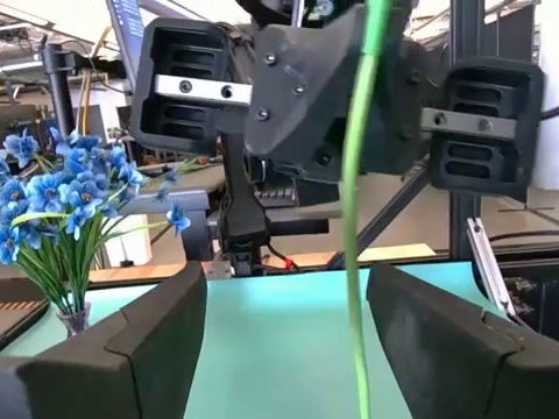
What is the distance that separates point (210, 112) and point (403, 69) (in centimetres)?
9.2

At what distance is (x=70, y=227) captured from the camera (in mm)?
288

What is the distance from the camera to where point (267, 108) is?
162 millimetres

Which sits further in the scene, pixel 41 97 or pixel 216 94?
pixel 41 97

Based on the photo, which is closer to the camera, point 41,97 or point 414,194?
point 414,194

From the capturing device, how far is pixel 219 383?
0.437 metres

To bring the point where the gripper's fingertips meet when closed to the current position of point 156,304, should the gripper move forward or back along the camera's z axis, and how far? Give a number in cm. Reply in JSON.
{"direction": "back", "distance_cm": 3.4}

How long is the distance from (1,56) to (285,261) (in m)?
5.713

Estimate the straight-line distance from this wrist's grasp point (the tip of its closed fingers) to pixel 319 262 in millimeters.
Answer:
592

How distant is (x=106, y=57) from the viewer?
103.1cm

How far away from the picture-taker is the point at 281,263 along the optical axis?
69.7 cm

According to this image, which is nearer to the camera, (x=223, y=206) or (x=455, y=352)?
(x=455, y=352)

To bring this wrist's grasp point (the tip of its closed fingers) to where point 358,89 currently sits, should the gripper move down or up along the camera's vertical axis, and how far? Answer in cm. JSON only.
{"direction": "up", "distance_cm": 5.5}

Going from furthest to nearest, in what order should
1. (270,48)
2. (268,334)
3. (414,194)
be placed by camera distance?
(414,194)
(268,334)
(270,48)

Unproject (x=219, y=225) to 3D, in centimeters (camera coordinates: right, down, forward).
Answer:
(-10.0, 2.6, 62.1)

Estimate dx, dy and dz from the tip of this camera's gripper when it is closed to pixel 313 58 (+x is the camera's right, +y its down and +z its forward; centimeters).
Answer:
(0.9, -7.4, 2.5)

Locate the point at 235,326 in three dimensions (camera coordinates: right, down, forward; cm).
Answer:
(-6.5, 17.3, 55.2)

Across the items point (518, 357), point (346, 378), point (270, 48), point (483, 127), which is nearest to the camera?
point (518, 357)

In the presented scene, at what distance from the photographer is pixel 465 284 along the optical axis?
0.599 metres

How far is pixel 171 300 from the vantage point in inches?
3.05

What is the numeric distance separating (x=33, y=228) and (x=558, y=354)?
1.219 feet

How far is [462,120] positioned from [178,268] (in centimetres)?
69.8

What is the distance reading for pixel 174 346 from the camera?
0.246ft

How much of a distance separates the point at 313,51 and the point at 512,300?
0.678 m

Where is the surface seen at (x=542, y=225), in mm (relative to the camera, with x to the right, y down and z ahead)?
(2198, 133, 3278)

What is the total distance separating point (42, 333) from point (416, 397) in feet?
2.163

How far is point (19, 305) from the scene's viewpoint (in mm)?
2578
